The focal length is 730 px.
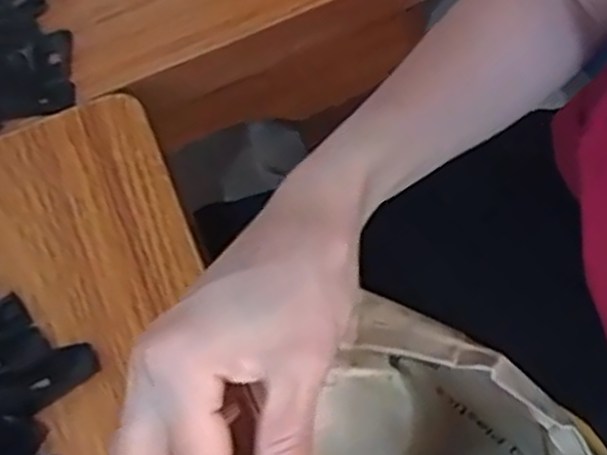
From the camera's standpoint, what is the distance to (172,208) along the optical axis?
378 mm

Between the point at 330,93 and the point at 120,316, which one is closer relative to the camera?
the point at 120,316

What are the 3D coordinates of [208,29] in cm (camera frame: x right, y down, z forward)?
(-5.3, -11.6, 43.8)

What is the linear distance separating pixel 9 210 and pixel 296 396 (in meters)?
0.203

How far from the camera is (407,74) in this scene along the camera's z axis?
1.052 ft

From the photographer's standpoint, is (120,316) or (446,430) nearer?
(120,316)

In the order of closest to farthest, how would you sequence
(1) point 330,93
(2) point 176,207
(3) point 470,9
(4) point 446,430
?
1. (3) point 470,9
2. (2) point 176,207
3. (1) point 330,93
4. (4) point 446,430

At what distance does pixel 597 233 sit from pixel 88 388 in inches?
9.72

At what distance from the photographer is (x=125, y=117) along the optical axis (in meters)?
0.408

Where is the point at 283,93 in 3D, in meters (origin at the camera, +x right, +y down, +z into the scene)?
(-0.011, -0.089, 0.491)

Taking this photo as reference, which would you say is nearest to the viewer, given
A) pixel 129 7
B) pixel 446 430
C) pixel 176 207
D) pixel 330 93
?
pixel 176 207

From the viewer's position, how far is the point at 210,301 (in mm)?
259

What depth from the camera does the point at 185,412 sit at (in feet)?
0.839

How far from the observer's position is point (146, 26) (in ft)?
1.478

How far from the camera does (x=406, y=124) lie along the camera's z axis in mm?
307

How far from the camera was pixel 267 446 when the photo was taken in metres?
0.262

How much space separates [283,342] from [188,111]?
24.2 cm

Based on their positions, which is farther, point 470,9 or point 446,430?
point 446,430

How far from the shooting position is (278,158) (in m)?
0.954

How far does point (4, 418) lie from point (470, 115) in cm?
22.6

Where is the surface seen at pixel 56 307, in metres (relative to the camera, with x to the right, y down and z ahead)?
(-0.104, 0.033, 0.364)

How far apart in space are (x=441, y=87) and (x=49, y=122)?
0.214 m
